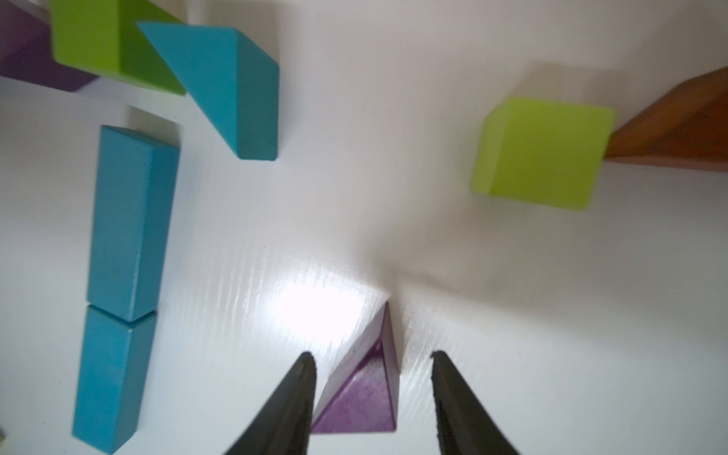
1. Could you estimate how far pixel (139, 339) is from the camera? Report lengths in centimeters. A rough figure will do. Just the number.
14
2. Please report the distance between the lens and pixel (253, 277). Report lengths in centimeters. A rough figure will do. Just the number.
13
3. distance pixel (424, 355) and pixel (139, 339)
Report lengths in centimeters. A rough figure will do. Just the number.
16
